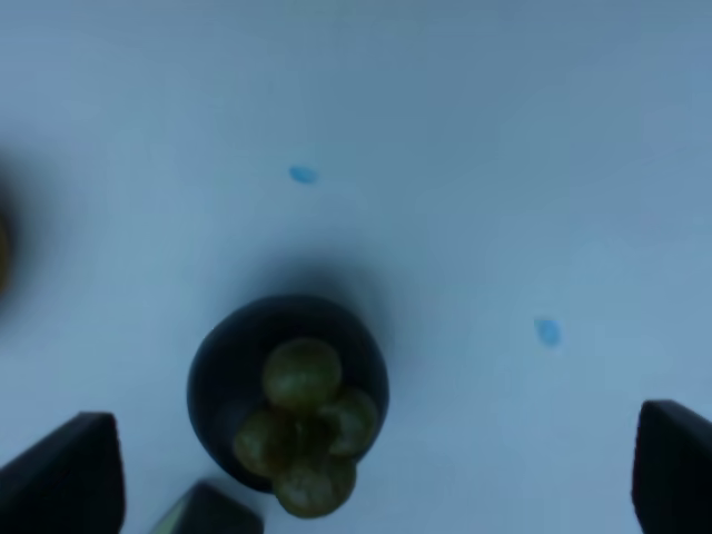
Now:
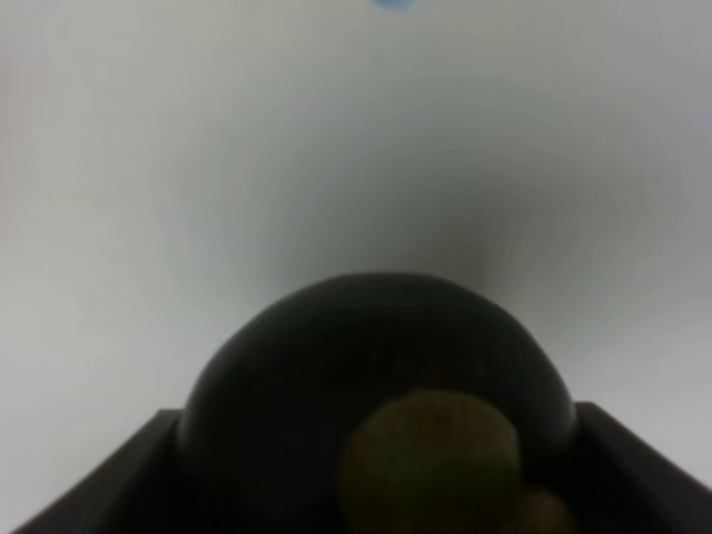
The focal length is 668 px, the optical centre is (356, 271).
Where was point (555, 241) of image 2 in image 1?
[400, 302]
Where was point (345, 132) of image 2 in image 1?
[269, 240]
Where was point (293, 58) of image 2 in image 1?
[236, 199]
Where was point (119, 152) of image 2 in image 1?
[133, 255]
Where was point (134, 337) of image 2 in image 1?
[137, 371]
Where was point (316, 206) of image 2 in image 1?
[253, 284]
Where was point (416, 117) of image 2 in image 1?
[310, 231]
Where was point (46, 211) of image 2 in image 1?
[85, 291]
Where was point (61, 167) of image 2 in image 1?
[97, 264]
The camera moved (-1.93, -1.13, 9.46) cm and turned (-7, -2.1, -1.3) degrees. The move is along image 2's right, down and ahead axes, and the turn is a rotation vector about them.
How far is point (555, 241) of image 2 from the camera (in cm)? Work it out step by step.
In image 1: (400, 302)
Lens distortion: small
With the camera's turn undone = (400, 302) rotated by (7, 2.1, 1.3) degrees = (425, 222)
Parallax in x = 425 − 555 = -130 px
Pixels from centre = 425 − 356 = 69 px
Depth = (focal length × move right − pixels from centre × move ahead) ÷ parallax = (668 × (-1.93) − 69 × 9.46) ÷ (-130) = (-1289.24 − 652.74) ÷ (-130) = -1941.98 ÷ (-130) = 14.9 cm
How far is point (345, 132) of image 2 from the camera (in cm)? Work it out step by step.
In image 1: (269, 240)
Lens distortion: small
With the camera's turn undone = (269, 240) rotated by (7, 2.1, 1.3) degrees = (294, 156)
Parallax in x = 294 − 345 = -51 px
Pixels from centre = 294 − 356 = -62 px
Depth = (focal length × move right − pixels from centre × move ahead) ÷ parallax = (668 × (-1.93) − (-62) × 9.46) ÷ (-51) = (-1289.24 − (-586.52)) ÷ (-51) = -702.72 ÷ (-51) = 13.8 cm
